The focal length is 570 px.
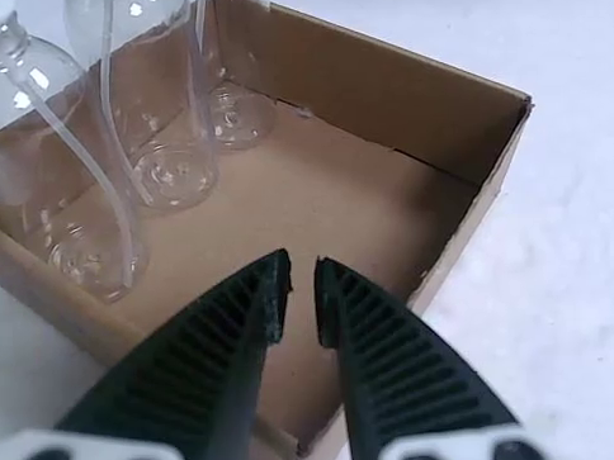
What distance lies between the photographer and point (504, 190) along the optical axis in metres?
0.274

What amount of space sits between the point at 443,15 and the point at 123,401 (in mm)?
359

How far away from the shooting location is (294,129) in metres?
0.298

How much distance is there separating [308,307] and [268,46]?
131 mm

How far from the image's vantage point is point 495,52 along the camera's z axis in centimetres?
35.4

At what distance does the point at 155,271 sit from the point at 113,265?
17 millimetres

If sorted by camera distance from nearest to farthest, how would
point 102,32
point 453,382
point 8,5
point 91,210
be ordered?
point 453,382 → point 8,5 → point 102,32 → point 91,210

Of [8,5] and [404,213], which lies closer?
[8,5]

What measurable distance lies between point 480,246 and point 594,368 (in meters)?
0.066

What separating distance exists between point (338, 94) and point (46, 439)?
22.9cm

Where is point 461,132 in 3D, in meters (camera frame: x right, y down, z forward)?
(0.069, -0.044, 0.252)

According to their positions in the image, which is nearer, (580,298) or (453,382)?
(453,382)

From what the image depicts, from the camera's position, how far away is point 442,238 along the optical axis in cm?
25.0

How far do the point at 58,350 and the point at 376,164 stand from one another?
161 millimetres

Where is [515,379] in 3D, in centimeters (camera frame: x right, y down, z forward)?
(7.6, 5.5, 21.0)

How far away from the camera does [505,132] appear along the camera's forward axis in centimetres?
23.7

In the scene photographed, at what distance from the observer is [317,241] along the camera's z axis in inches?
9.88

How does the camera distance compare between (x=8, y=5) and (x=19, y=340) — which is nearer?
(x=8, y=5)

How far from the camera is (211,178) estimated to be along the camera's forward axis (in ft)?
0.887

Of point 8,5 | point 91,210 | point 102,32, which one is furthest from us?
point 91,210

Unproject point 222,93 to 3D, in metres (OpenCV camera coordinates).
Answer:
(-0.042, -0.068, 0.284)

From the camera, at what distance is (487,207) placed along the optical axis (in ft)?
0.810

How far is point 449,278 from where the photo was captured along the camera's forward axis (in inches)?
9.43
